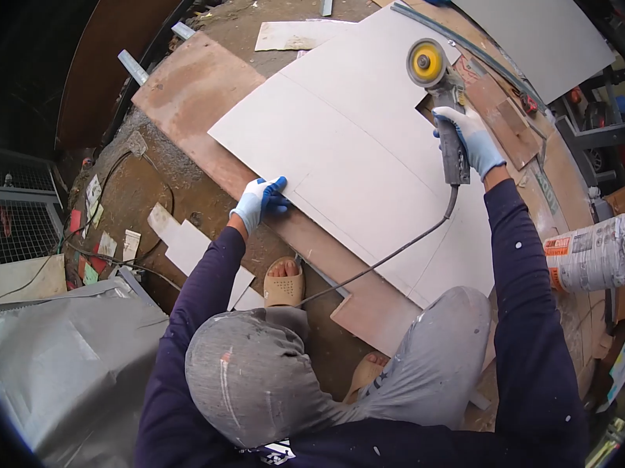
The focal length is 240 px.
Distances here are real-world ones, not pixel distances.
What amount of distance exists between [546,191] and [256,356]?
1165 mm

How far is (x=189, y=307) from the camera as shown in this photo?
30.3 centimetres

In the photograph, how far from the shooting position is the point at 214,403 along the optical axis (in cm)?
15.8

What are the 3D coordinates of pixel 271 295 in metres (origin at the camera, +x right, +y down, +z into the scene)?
(-0.114, 0.171, 0.644)

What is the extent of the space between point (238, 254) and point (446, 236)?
530mm

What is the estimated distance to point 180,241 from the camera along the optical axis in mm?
681

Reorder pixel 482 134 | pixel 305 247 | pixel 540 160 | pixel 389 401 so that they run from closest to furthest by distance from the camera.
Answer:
pixel 482 134, pixel 389 401, pixel 305 247, pixel 540 160

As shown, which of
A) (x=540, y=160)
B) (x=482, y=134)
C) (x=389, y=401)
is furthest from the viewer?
(x=540, y=160)

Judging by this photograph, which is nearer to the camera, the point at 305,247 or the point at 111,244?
the point at 305,247

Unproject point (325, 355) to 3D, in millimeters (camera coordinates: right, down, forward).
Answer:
(37, 389, 696)

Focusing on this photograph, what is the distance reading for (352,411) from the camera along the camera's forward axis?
355 millimetres

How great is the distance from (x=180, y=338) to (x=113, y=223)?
75.9cm

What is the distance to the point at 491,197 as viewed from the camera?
0.309 m

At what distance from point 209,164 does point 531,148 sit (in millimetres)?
1169

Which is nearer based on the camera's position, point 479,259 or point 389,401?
point 389,401

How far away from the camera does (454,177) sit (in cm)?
37.2

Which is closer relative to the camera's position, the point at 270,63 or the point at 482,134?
the point at 482,134

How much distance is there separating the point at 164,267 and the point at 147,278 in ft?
0.353

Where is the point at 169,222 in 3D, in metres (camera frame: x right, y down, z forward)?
(-0.471, -0.033, 0.689)

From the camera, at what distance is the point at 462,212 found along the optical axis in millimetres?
602

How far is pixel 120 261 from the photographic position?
69.2cm

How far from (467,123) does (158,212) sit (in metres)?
0.867

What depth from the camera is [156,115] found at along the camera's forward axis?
1.925ft
